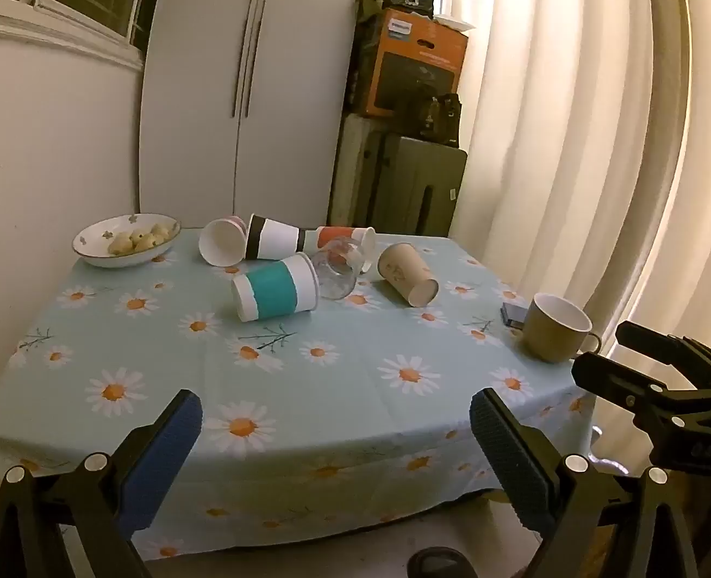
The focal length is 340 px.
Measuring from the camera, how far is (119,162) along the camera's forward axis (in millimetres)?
1149

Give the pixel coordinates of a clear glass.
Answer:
(337, 272)

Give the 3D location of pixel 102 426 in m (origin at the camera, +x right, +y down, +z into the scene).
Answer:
(-0.218, 0.118, 0.212)

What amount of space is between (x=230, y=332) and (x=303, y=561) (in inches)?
17.96

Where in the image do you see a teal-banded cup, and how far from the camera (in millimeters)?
(276,287), 373 millimeters

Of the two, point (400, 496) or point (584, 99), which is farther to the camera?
point (584, 99)

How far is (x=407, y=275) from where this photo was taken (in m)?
0.478

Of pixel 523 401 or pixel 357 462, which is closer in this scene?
pixel 357 462

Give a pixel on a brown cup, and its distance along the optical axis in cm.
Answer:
(406, 274), 47.9 cm

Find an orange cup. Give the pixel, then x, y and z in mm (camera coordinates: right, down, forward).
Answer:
[344, 236], at (-17, -80, 509)

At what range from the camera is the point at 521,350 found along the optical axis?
0.434 metres

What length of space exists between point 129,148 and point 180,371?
150.0 centimetres

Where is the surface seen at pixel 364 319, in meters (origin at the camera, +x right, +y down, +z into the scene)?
(0.012, 0.040, 0.439)

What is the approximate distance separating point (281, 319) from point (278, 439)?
0.178 m

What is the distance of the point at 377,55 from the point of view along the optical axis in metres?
1.194

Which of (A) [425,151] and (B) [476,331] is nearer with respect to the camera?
(B) [476,331]

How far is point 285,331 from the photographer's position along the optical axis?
38.8 centimetres

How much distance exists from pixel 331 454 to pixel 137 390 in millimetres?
191

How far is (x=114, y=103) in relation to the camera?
949 millimetres

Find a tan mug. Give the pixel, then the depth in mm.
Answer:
(553, 326), 384 mm

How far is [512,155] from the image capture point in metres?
1.113

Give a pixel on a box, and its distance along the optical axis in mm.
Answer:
[421,47], 1201 mm

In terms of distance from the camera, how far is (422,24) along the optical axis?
1.139m
